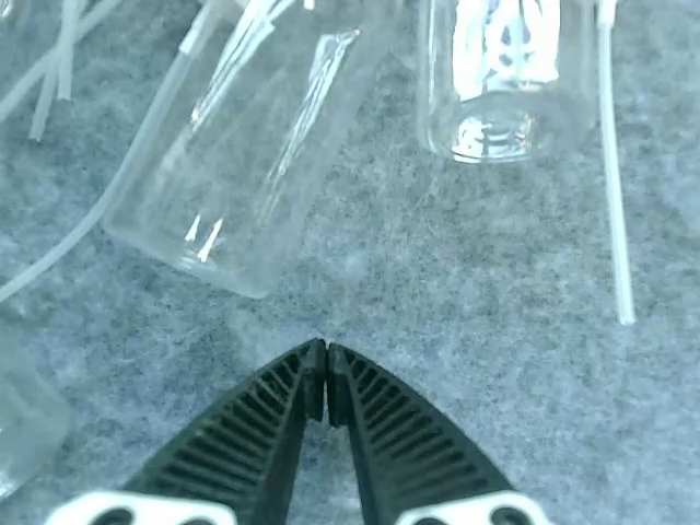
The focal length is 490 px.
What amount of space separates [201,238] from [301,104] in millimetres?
49

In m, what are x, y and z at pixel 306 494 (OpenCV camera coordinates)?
(-0.014, 0.060, 0.129)

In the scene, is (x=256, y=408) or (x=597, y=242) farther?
(x=597, y=242)

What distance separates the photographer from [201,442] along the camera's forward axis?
0.090m

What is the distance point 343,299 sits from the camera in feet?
0.445

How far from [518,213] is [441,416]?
6.5cm

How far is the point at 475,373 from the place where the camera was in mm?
131

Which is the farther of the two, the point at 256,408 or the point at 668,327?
the point at 668,327

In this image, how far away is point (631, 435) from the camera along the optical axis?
12.8cm

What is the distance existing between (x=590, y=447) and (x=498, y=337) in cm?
3.6

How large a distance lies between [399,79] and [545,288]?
7.3cm

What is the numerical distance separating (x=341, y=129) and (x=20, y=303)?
0.339 ft

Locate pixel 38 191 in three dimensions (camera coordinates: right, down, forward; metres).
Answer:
(-0.094, -0.021, 0.144)

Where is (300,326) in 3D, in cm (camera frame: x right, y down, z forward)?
(-1.7, 1.7, 13.5)

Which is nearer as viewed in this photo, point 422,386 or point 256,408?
point 256,408

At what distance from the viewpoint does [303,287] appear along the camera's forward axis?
0.448 ft

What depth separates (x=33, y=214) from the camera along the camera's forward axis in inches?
5.62

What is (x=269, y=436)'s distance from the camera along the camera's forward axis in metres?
0.094

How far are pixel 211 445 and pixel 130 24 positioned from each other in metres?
0.130

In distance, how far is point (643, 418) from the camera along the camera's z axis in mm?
128

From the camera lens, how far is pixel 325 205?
140 mm
